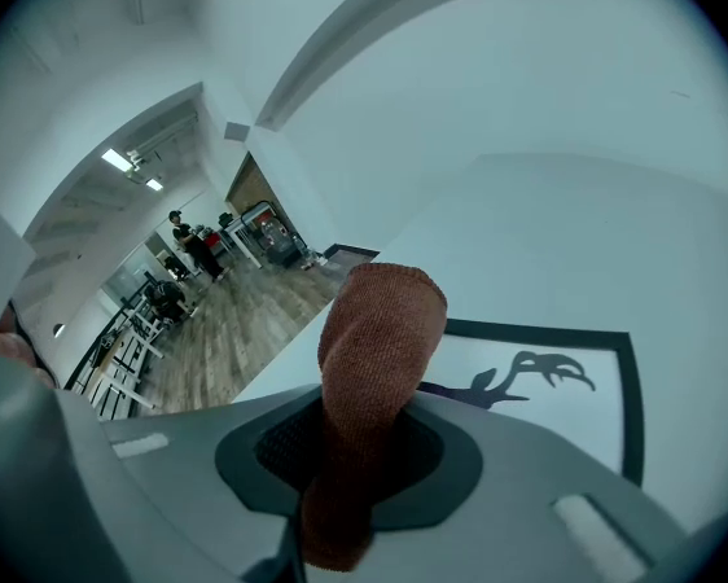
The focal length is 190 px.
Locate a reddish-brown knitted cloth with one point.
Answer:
(378, 351)

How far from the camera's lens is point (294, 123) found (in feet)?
3.55

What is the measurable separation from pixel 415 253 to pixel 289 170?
1666mm

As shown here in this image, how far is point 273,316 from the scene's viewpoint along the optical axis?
63.36 inches

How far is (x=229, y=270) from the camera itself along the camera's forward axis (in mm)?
3323

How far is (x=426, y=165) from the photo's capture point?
76.0cm

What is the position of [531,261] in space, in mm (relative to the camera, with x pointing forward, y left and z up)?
(176, -184, 33)

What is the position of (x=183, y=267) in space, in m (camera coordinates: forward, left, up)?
(3.487, 4.127, 0.545)

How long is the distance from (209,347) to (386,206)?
2170mm

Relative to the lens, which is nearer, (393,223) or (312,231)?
(393,223)

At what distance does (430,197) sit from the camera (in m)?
0.87

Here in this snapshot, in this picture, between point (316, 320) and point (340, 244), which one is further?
point (340, 244)

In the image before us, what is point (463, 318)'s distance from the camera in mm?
164

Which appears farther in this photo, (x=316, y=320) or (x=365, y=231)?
(x=365, y=231)

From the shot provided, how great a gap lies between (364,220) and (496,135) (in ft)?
3.30

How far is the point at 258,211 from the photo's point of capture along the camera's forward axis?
2320 millimetres

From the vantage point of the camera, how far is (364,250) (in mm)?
1659

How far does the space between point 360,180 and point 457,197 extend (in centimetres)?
93.3
